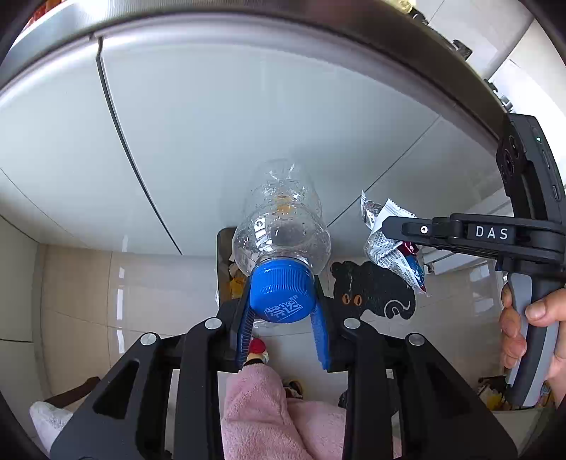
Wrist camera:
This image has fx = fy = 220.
<question>Please verify whether the lens is less than 210 millimeters from pixel x=413, y=180. Reply YES or NO.</question>
<answer>NO</answer>
<question>From where this photo was taken, how far away is pixel x=423, y=159? Reply in plain English.</question>
<answer>That's 277 millimeters.</answer>
<question>Tell me the distance from the camera to pixel x=294, y=350. Reply in plain English.</question>
<answer>Around 704 millimeters.</answer>
<question>In this picture, how far from the camera is pixel x=409, y=364? Reply in plain English.</question>
<answer>It's roughly 53 millimeters from the lens.</answer>
<question>Looking at this photo, what's the depth of pixel x=333, y=333? Reply in plain English.</question>
<answer>It's 74 millimeters away.</answer>
<question>If you stretched a string from pixel x=362, y=144 straight to pixel x=413, y=180, how long would it be? Reply in plain English.</question>
<answer>About 157 millimeters.</answer>
<question>Which is the more distant of pixel x=316, y=118 and pixel x=362, y=144? Reply in plain English.</question>
<answer>It's pixel x=362, y=144.</answer>
<question>Tell me the distance between pixel x=316, y=118 and pixel x=333, y=333. Reply in plain English.</question>
<answer>Around 213 millimeters.</answer>
